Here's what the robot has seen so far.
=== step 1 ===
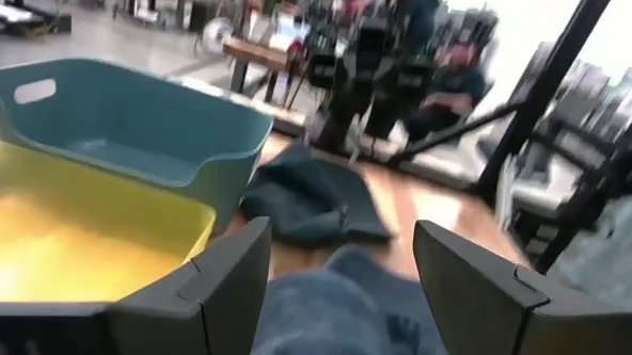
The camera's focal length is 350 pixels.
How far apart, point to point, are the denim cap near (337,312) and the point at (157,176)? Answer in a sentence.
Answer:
As the crow flies, the denim cap near (337,312) to the point at (157,176) is 0.312 meters.
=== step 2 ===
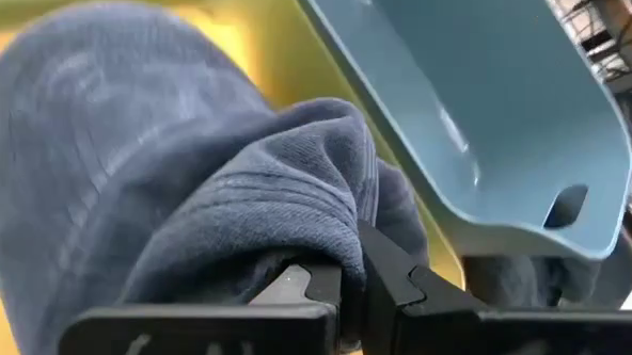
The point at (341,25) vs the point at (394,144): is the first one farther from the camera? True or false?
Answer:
true
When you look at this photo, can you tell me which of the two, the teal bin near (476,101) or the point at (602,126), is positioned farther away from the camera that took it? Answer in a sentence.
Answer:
Of the two, the teal bin near (476,101) and the point at (602,126), the farther is the teal bin near (476,101).
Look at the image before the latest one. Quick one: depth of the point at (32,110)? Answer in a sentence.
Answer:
The point at (32,110) is at a depth of 0.396 meters.
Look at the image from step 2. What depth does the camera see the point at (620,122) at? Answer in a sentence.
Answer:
By my estimate, the point at (620,122) is 0.257 meters from the camera.
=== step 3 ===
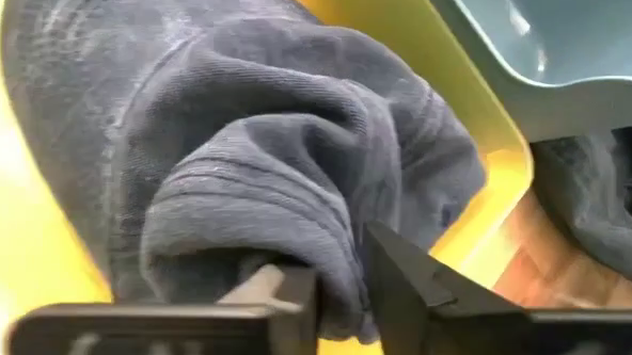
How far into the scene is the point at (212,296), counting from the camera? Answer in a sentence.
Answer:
The z-distance from the camera to the point at (212,296) is 0.090 meters.
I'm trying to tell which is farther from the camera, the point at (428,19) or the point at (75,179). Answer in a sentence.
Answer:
Of the point at (428,19) and the point at (75,179), the more remote from the camera is the point at (428,19).
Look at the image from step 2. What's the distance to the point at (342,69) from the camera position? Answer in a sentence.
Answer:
The distance between the lens and the point at (342,69) is 0.189 meters.
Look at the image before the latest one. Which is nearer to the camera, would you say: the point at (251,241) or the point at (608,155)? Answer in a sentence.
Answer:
In the depth comparison of the point at (251,241) and the point at (608,155), the closer one is the point at (251,241).
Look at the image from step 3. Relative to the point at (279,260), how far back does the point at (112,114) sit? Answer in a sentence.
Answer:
Behind the point at (279,260), at a greater camera distance, sits the point at (112,114), by 0.049 meters.
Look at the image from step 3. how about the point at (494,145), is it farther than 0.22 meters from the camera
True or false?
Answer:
false
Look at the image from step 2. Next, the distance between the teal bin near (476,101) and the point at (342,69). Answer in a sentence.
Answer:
Between the teal bin near (476,101) and the point at (342,69), the distance is 0.190 meters.
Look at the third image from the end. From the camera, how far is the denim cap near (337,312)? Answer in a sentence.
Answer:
The range from the camera to the denim cap near (337,312) is 0.297 meters.
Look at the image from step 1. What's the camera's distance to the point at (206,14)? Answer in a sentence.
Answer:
Measured from the camera, the point at (206,14) is 4.048 meters away.
